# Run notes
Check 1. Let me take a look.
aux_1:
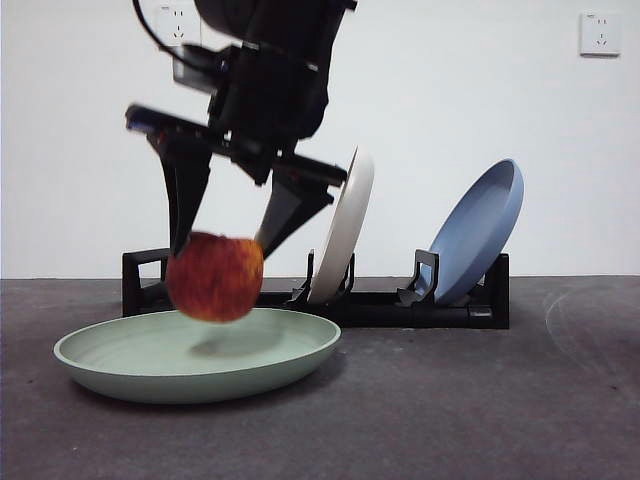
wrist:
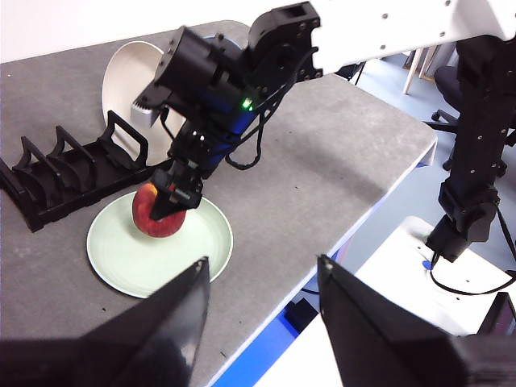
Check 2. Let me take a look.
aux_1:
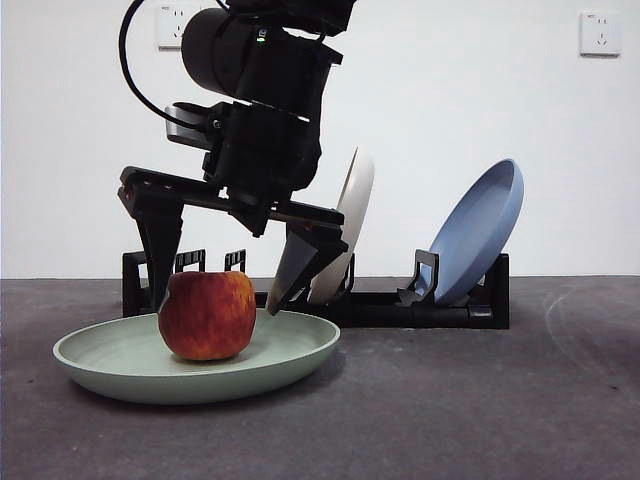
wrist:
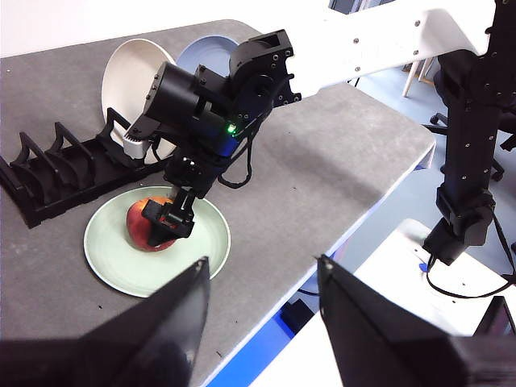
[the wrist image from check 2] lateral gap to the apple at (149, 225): Left: 15.2 centimetres
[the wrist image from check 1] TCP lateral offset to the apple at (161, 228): Left: 13.7 centimetres
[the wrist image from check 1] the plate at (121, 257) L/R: Left
